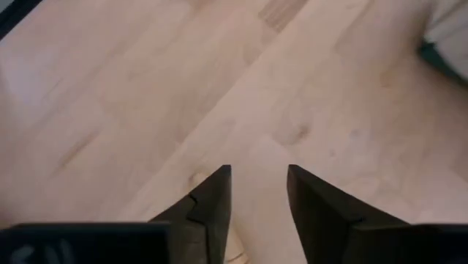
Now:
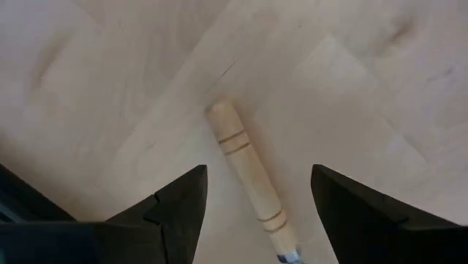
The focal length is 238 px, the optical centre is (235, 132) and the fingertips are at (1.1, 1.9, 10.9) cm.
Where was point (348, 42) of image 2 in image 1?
[275, 137]
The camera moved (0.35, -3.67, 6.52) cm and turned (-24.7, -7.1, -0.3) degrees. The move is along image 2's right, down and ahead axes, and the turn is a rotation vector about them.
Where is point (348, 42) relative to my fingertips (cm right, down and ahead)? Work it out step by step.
In image 1: (275, 137)
Lens distortion: small
Without the rotation = (275, 137) rotated by (24.7, 7.1, 0.3) degrees = (312, 27)
Parallax in x = 312 - 348 = -36 px
Pixels from centre = 312 - 235 = 77 px
Depth = (focal length · move right - pixels from centre · move ahead) / parallax = (238 · 0.35 - 77 · 6.52) / (-36) = (83.3 - 502.04) / (-36) = -418.74 / (-36) = 11.6 cm
Right of the camera = (x - centre x) · depth / focal length = (348 - 235) · 11.6 / 238 = 5.5 cm
Down from the camera = (y - centre y) · depth / focal length = (42 - 132) · 11.6 / 238 = -4.4 cm
From the fingertips = (right, down, depth) - fingertips = (5.5, -4.4, 11.6) - (1.1, 1.9, 10.9) = (4.4, -6.3, 0.7) cm
Between the fingers? no
